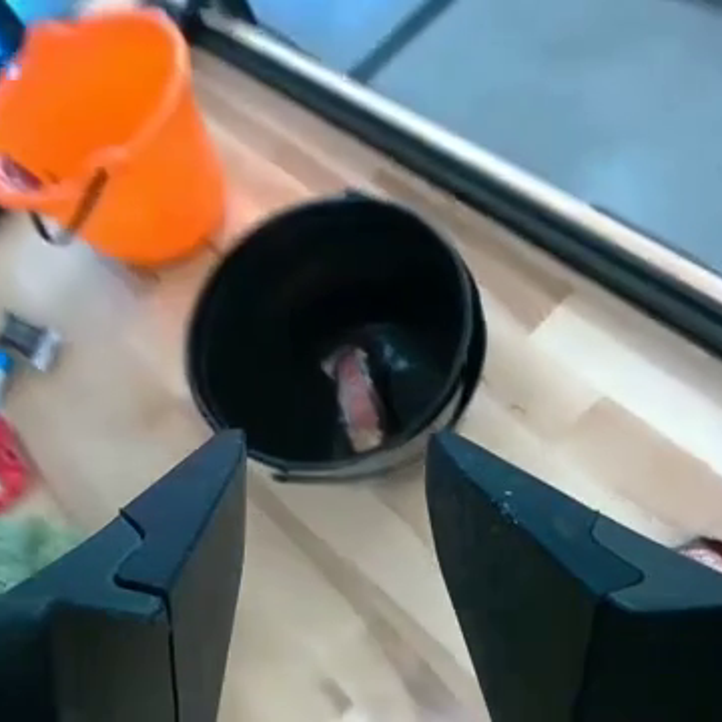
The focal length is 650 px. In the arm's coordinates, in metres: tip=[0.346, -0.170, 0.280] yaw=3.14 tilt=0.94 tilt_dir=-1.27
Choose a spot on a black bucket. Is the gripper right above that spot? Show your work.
Black bucket: pixel (345, 277)
Where the gripper would land: (518, 642)
Gap right in the image ≈ -0.060 m
Gap up in the image ≈ 0.196 m
Image right, in the arm's axes = (cos(yaw), sin(yaw)) = (cos(3.14), sin(3.14)) = (-1.000, 0.002)
Image up, in the arm's axes = (-sin(yaw), cos(yaw)) = (-0.002, -1.000)
Move = gap right × image right + gap up × image up = -0.060 × (-1.000, 0.002) + 0.196 × (-0.002, -1.000) = (0.060, -0.196) m
Goal = tip + move = (0.346, -0.170) + (0.060, -0.196) = (0.406, -0.366) m
Length of the move = √(0.060² + (-0.196)²) = 0.205 m
Lined up (within 0.02 m)? 0.205 ≥ 0.02, so no
